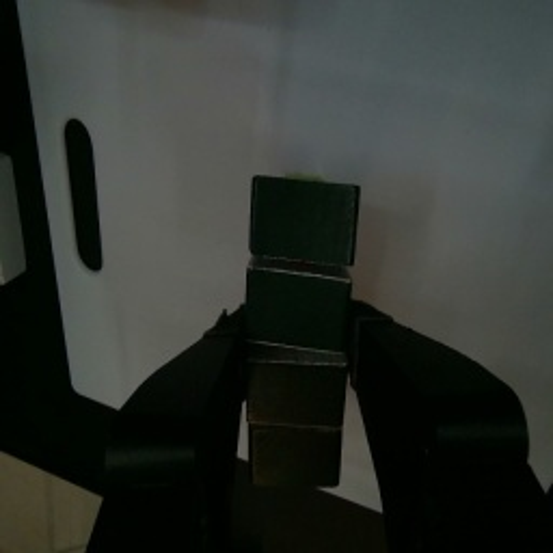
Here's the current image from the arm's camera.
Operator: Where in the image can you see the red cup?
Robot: No red cup in view, so I can't say.
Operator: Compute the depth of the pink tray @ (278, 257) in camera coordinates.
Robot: I can't find the pink tray in this picture.
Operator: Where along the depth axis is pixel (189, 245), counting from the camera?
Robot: Estimated at 224 millimeters.
